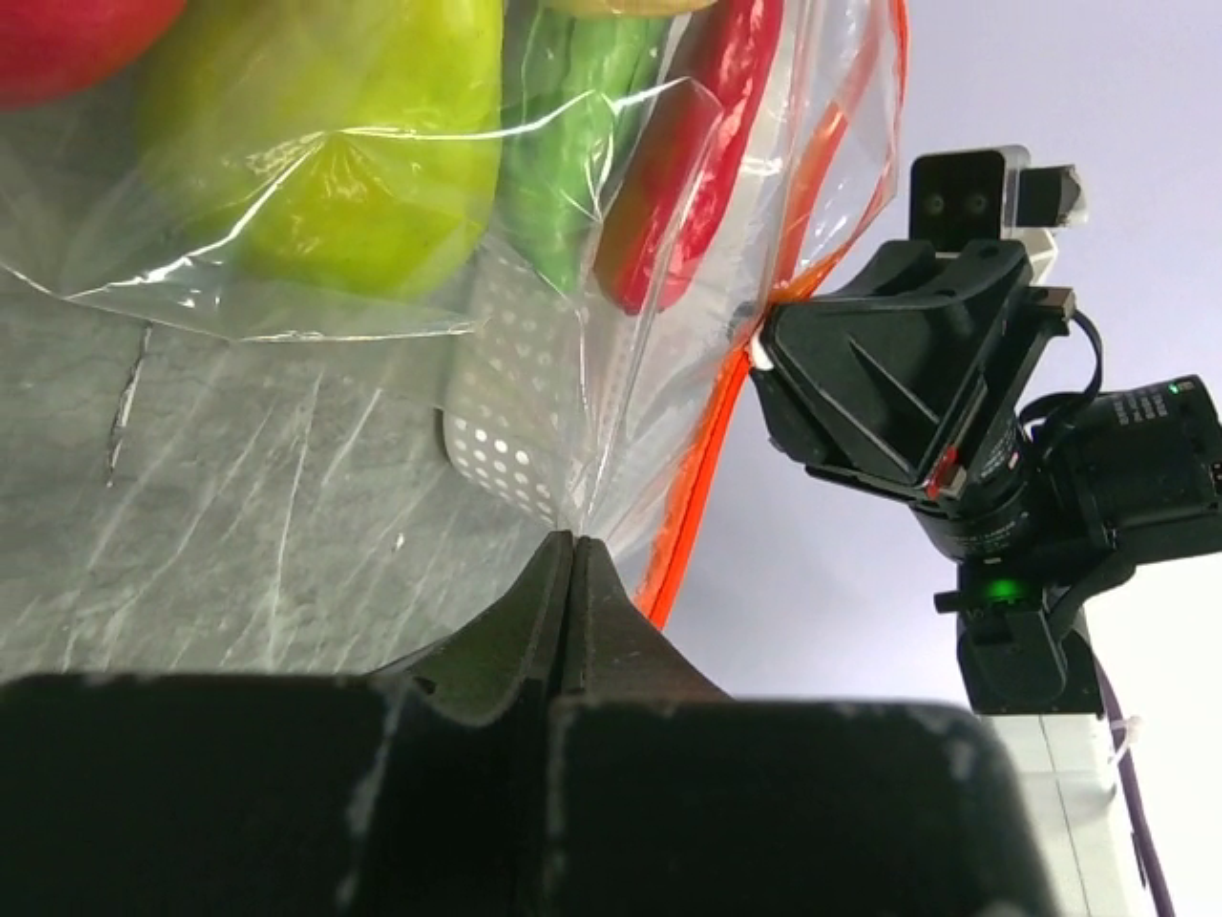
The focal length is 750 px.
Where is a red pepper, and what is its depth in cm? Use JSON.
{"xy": [728, 46], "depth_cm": 18.4}
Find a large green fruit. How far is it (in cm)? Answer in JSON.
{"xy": [319, 138], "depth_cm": 17.1}
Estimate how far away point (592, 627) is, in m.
0.10
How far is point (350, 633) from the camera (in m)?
0.35
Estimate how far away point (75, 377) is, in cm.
18.4
